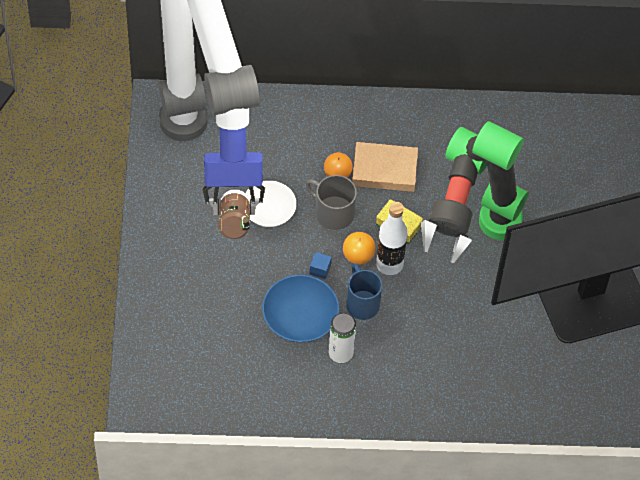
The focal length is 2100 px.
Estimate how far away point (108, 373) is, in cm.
517.2
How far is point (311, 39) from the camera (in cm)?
479.3
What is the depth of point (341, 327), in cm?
437.4
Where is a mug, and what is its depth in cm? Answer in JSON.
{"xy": [334, 201], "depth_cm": 468.8}
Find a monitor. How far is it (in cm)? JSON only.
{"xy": [577, 267], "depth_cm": 440.9}
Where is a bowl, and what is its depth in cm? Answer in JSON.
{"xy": [300, 308], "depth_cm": 454.3}
